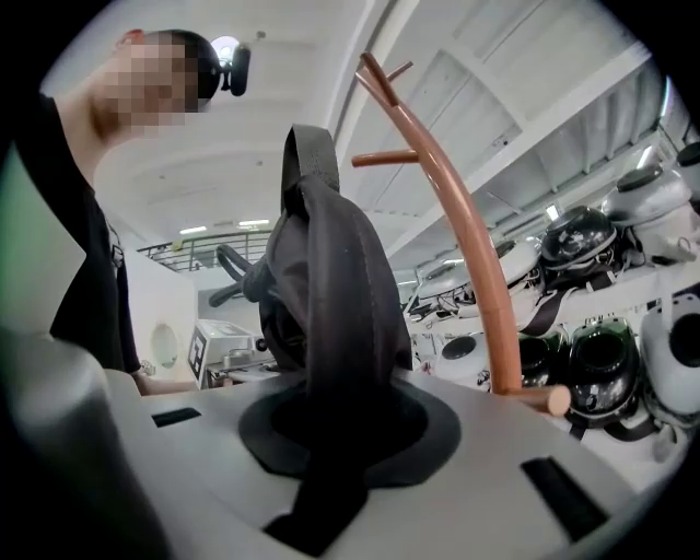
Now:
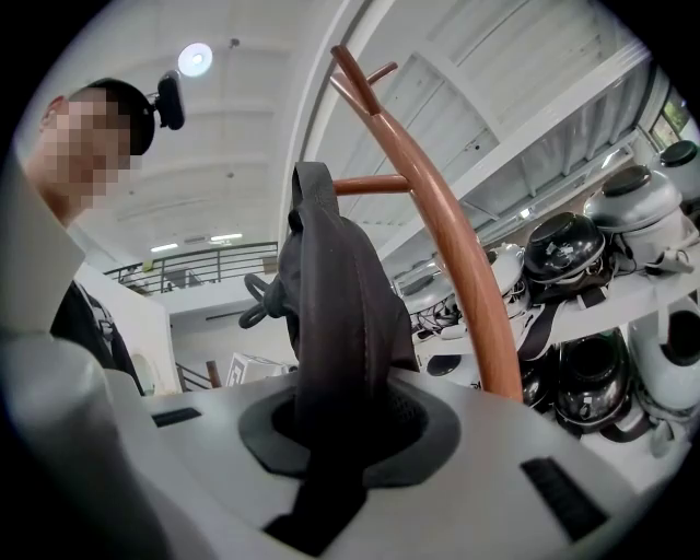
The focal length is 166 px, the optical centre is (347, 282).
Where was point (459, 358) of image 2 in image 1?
[475, 342]
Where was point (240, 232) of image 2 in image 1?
[267, 218]
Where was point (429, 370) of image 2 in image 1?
[444, 354]
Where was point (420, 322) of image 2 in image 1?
[440, 303]
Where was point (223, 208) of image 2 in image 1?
[251, 195]
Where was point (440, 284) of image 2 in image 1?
[461, 271]
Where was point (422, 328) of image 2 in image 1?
[441, 309]
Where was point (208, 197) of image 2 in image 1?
[237, 184]
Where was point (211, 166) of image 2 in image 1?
[241, 154]
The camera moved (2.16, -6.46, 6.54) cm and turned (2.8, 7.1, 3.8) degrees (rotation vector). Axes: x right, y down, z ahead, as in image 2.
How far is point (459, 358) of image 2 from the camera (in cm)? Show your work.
Same point in image 1: (475, 342)
Lens distortion: too large to triangulate
Estimated depth ≈ 68.1 cm
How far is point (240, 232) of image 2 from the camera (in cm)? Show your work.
Same point in image 1: (267, 218)
Lens distortion: too large to triangulate
Estimated depth ≈ 430.7 cm
